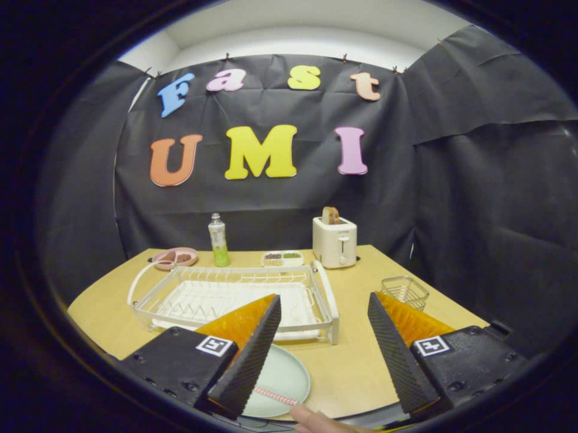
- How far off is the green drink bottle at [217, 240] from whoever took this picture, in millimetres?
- Approx. 664mm
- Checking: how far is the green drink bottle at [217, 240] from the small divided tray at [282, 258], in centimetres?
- Approx. 25.4cm
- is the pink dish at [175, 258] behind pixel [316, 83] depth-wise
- No
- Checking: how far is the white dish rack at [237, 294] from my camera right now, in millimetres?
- Approx. 454mm
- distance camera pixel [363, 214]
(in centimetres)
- Approx. 98.3cm
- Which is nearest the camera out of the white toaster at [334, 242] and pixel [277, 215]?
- The white toaster at [334, 242]
